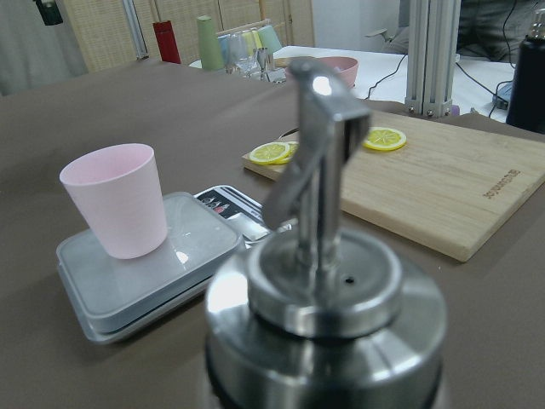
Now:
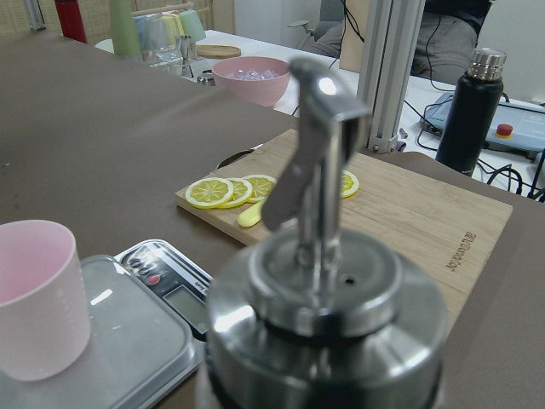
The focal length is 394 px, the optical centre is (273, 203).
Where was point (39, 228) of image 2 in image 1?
[131, 149]
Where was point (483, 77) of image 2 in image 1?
[544, 36]
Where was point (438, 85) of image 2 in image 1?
hidden
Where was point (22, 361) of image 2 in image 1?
[119, 238]
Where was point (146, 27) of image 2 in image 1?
[228, 43]
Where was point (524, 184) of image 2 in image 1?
out of view
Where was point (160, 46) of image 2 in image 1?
[239, 57]
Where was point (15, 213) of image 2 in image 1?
hidden
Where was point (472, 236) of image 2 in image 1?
[515, 172]
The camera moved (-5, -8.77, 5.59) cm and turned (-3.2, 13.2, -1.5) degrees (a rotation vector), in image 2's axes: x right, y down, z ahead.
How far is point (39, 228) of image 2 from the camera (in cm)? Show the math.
In image 1: (131, 149)
Lens distortion: small
Corrected for the turn = (131, 149) rotated by (3.2, -13.2, 1.5) degrees = (17, 113)
Disparity in y = 113 - 228 = -115 px
Pixels from centre = 113 - 203 = -90 px
Depth = (focal length * move down - pixels from centre * move ahead) / disparity = (394 * (-8.77) - (-90) * 5.59) / (-115) = (-3455.38 - (-503.1)) / (-115) = -2952.28 / (-115) = 25.7 cm
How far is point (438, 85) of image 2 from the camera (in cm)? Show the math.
In image 1: hidden, so can't triangulate
Estimated depth: about 114.4 cm
